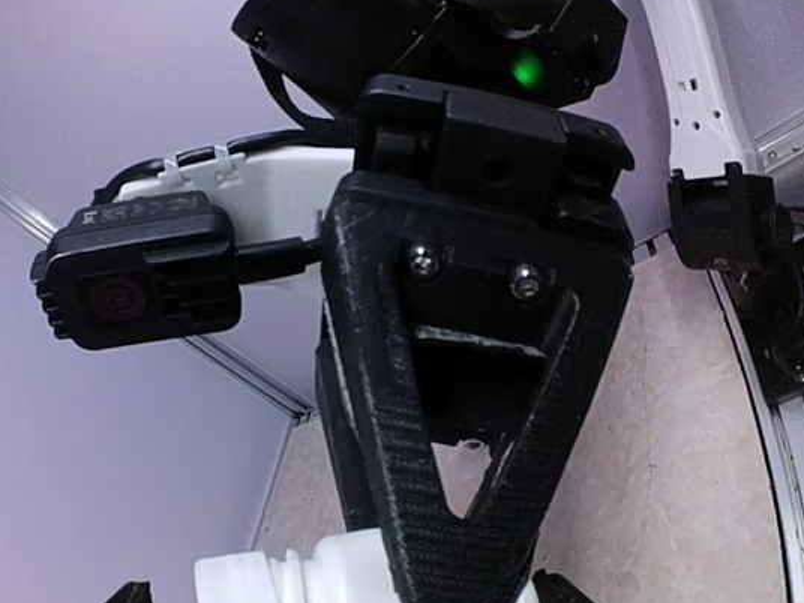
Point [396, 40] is 37.1 centimetres above the floor.
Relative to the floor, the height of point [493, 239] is 34.1 centimetres.
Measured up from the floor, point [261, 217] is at 37.0 centimetres.
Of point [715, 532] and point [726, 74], point [715, 532] is lower.
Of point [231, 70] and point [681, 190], point [231, 70] is higher.
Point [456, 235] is 34.7 centimetres above the floor.
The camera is 39.2 centimetres above the floor.
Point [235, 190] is 38.1 centimetres above the floor.
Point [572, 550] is 0.0 centimetres above the floor.
